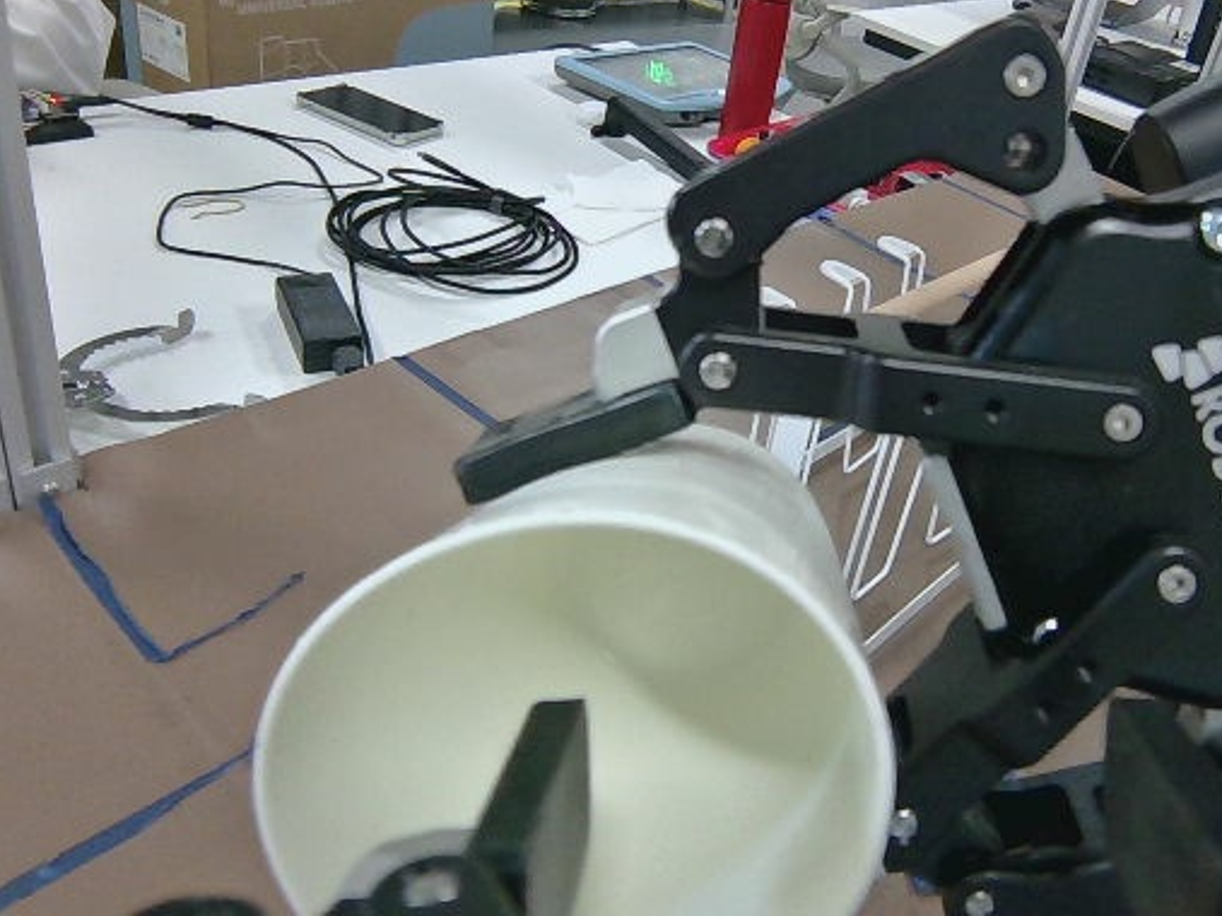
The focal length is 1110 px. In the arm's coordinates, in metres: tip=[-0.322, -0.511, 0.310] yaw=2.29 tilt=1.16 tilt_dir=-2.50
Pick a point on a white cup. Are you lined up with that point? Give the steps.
White cup: pixel (659, 584)
Spot straight below the gripper: below the picture
Offset right in the picture ≈ -0.031 m
Offset up in the picture ≈ 0.033 m
Picture right, in the arm's axes = (cos(yaw), sin(yaw)) = (cos(2.29), sin(2.29)) = (-0.659, 0.752)
Picture up, in the arm's axes = (-sin(yaw), cos(yaw)) = (-0.752, -0.659)
Move = offset right × picture right + offset up × picture up = -0.031 × (-0.659, 0.752) + 0.033 × (-0.752, -0.659) = (-0.004, -0.045) m
Goal = tip + move = (-0.322, -0.511) + (-0.004, -0.045) = (-0.326, -0.556) m
Length of the move = √((-0.004)² + (-0.045)²) = 0.045 m
Lined up (within 0.02 m)? 0.045 ≥ 0.02, so no
